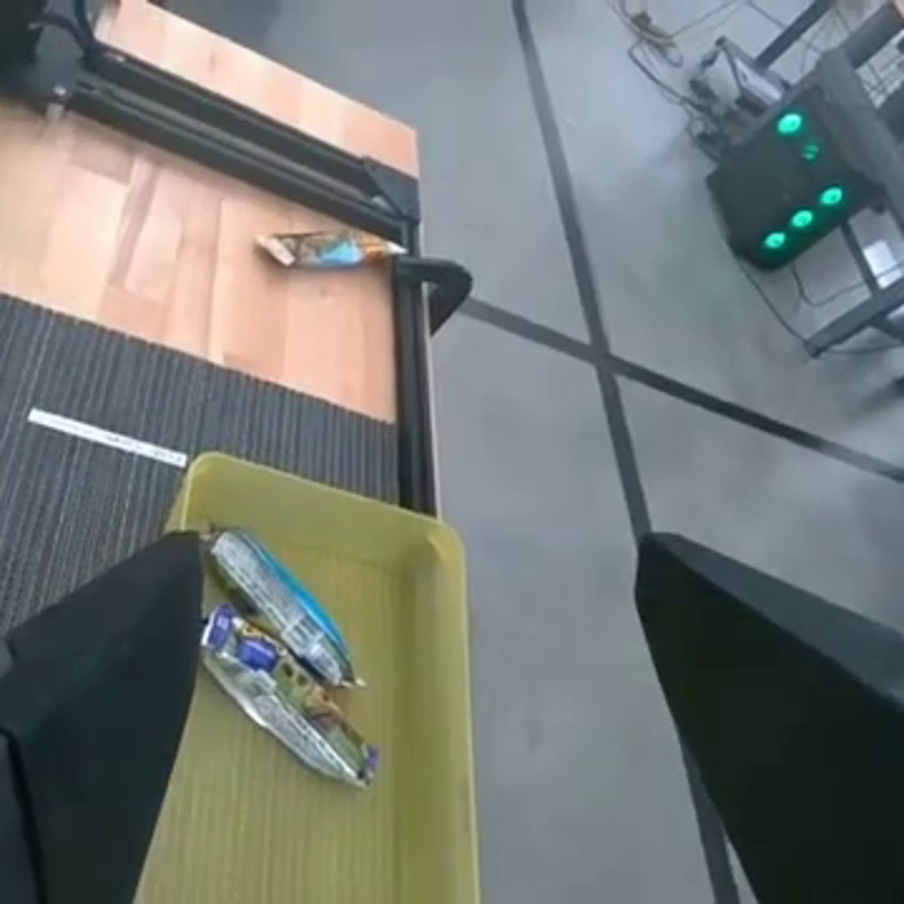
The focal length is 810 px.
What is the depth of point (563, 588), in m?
1.84
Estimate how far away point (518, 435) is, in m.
2.04
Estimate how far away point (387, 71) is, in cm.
267.9
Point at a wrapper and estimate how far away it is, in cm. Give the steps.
Location: (279, 603)
Edges: (211, 536), (358, 684)
Span in pixels = √((358 − 211)² + (684 − 536)²) = 209 px
Physical span ≈ 12.5 cm
Distance = focal length × physical span / span in pixels = 810 × 12.5 / 209 = 48.4 cm
